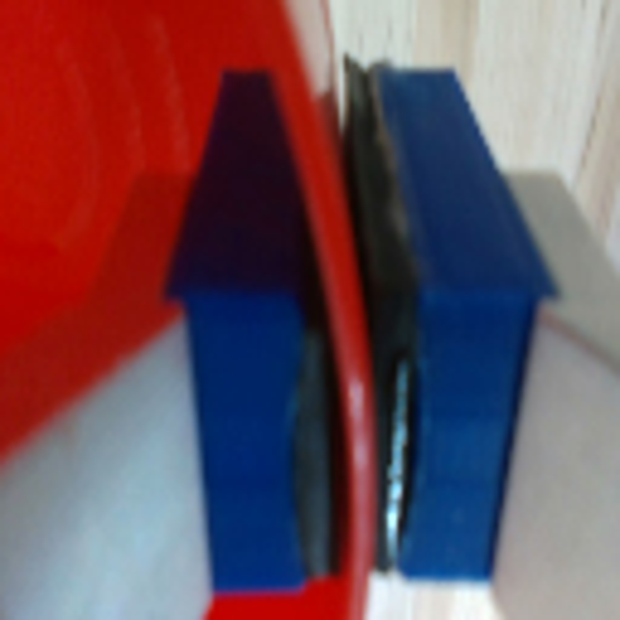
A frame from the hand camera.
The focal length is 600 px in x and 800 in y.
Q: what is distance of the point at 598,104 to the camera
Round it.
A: It's 31 centimetres away.
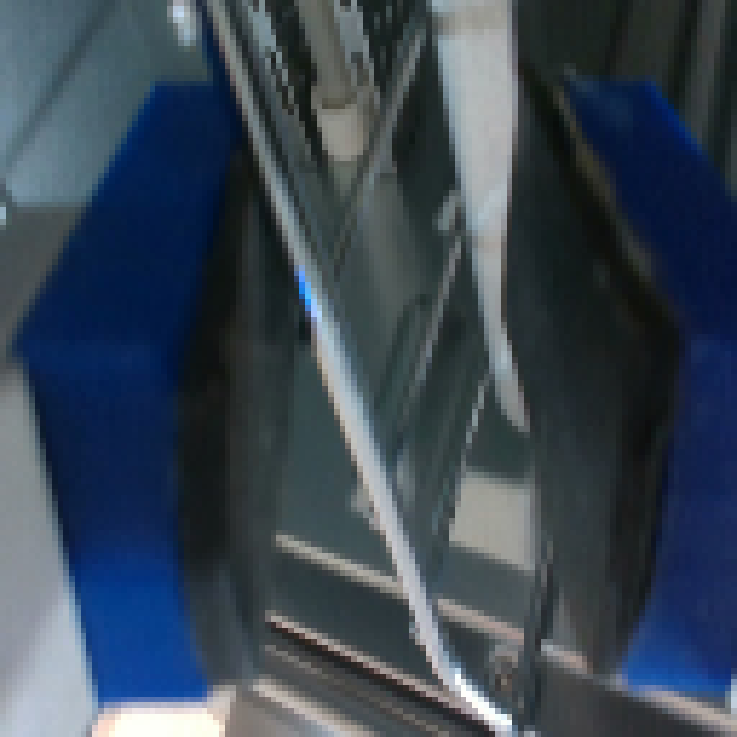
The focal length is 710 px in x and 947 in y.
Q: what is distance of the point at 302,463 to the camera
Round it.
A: It's 15 centimetres away.
